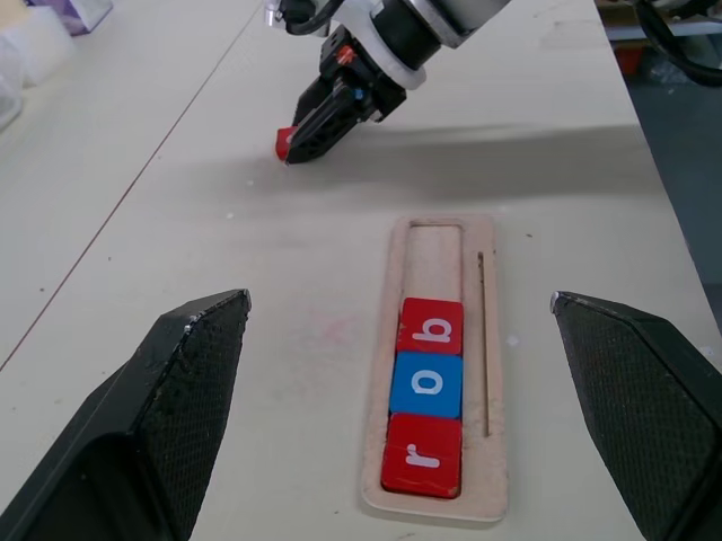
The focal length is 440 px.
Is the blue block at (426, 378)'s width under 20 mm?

no

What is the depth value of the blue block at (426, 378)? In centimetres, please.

20.3 cm

